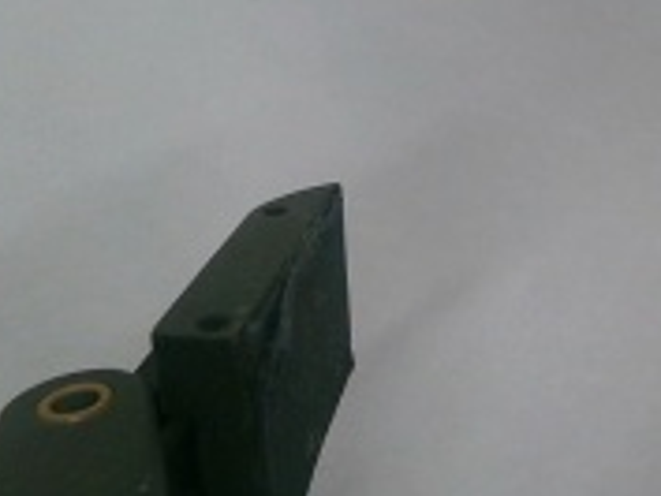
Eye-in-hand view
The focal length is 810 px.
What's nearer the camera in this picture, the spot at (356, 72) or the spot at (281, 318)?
The spot at (281, 318), by the look of it.
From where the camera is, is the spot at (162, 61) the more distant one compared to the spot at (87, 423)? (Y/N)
Y
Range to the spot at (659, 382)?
161 millimetres.
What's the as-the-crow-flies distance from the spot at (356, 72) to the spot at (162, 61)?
Roughly 39 millimetres in a straight line.
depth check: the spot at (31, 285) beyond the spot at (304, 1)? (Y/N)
N
